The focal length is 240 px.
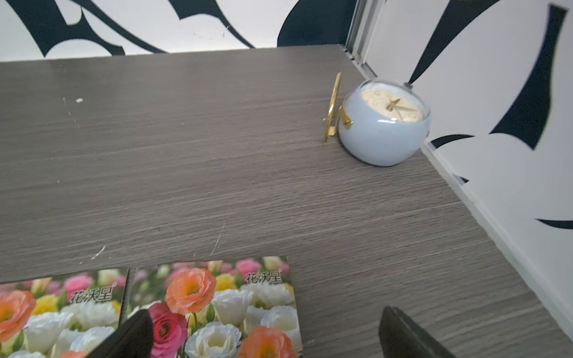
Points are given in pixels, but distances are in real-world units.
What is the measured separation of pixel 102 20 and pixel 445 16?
488 millimetres

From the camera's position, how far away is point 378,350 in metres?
0.157

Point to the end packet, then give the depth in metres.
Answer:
(224, 300), 0.165 metres

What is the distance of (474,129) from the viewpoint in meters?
0.303

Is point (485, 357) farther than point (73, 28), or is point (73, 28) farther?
point (73, 28)

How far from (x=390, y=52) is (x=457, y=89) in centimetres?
14.2

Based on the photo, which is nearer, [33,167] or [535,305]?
[535,305]

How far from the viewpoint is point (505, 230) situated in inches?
10.99

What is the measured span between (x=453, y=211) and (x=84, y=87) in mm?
460

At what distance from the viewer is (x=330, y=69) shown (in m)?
0.390

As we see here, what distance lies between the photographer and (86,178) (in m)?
0.217

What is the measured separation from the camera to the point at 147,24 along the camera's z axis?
369 mm

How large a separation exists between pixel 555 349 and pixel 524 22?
268mm

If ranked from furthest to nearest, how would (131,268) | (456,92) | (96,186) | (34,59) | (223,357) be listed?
(34,59), (456,92), (96,186), (131,268), (223,357)

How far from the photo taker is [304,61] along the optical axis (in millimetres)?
401

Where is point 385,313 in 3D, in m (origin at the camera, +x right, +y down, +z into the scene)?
(0.040, 0.052, 0.100)

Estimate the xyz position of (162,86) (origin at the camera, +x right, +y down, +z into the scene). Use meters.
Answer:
(-0.173, -0.119, 0.324)

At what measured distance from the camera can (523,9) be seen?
0.825 ft
